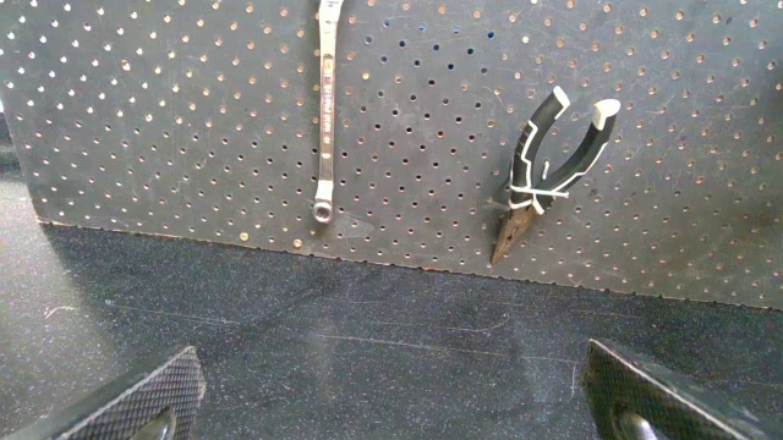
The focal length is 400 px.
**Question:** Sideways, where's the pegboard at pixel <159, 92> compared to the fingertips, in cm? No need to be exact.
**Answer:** Left by 20 centimeters

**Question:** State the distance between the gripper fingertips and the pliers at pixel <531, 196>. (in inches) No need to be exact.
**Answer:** ~10 inches

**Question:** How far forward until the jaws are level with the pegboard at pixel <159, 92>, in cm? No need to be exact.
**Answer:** ~26 centimeters

